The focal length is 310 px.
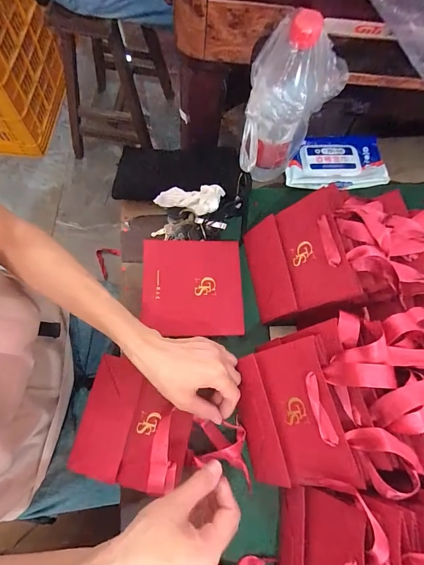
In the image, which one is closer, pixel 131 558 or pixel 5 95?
pixel 131 558

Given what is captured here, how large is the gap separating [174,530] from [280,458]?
129 mm

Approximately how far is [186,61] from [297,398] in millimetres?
446

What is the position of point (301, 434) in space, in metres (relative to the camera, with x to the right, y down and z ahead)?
(0.091, 0.159, 0.327)

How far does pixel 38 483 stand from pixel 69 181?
2.972ft

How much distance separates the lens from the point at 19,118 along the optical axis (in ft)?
2.987

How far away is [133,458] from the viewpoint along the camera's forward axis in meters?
0.356

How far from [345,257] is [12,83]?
3.336ft

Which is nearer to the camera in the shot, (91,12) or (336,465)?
(336,465)

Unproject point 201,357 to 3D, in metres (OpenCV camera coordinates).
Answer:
(-0.013, 0.084, 0.345)

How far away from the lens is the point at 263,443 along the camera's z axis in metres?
0.352

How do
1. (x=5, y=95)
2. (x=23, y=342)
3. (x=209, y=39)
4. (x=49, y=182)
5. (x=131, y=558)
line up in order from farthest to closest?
(x=49, y=182), (x=5, y=95), (x=209, y=39), (x=23, y=342), (x=131, y=558)

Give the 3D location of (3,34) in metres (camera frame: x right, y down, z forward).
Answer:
(-0.616, -0.728, 0.891)

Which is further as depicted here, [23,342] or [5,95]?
[5,95]

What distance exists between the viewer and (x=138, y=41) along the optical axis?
1012 millimetres

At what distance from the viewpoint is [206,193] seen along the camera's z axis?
0.463m

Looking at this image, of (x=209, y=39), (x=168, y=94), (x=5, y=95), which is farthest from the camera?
(x=168, y=94)

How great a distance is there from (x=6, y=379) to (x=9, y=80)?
2.967ft

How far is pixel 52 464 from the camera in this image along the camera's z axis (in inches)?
16.41

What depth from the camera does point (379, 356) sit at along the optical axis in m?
0.289

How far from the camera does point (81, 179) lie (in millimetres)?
1025

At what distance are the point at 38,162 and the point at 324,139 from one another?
3.164ft

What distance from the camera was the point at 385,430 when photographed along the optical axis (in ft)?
0.940
